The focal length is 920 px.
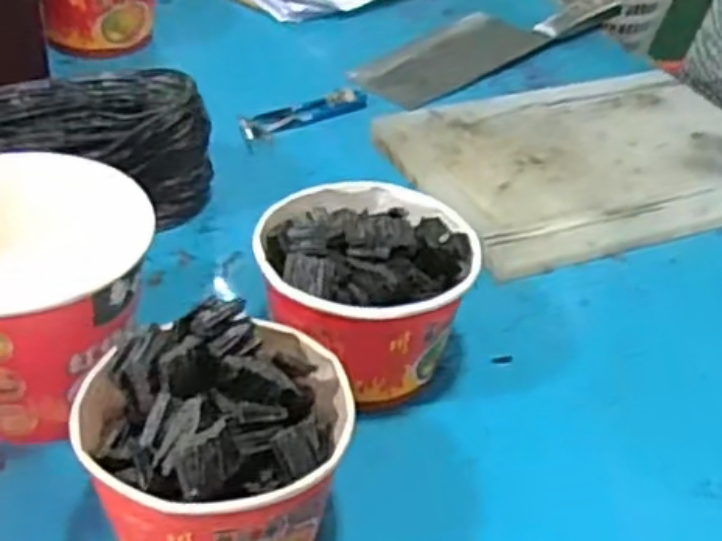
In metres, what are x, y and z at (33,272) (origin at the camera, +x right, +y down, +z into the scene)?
(-0.155, 0.001, 0.429)

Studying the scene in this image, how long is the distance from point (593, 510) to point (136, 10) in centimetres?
56.1

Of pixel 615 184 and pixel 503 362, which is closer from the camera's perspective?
pixel 503 362

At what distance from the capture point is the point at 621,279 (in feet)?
2.082

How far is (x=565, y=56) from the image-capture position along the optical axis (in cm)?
88.8

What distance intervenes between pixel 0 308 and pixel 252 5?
55.6 cm

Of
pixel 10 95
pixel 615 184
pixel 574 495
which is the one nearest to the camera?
pixel 574 495

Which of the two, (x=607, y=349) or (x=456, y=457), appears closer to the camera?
(x=456, y=457)

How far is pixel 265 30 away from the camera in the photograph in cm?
87.8

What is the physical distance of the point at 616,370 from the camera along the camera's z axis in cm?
56.1

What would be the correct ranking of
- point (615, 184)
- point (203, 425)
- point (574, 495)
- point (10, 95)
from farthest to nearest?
point (615, 184)
point (10, 95)
point (574, 495)
point (203, 425)

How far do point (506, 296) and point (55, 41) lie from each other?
441 millimetres

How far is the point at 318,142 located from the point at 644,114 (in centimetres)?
27.4

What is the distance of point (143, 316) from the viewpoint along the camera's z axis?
1.812 ft

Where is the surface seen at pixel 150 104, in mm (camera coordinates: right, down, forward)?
(-147, -114, 640)

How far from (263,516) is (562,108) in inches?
19.80

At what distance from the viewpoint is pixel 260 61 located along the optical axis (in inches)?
33.64

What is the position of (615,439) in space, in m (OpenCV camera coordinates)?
(0.143, 0.096, 0.519)

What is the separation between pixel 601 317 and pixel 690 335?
5.7 centimetres

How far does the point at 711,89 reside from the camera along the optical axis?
0.851 metres

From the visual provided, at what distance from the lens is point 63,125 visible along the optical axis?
636 mm

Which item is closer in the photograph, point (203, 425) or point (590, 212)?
point (203, 425)

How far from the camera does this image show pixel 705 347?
1.932ft
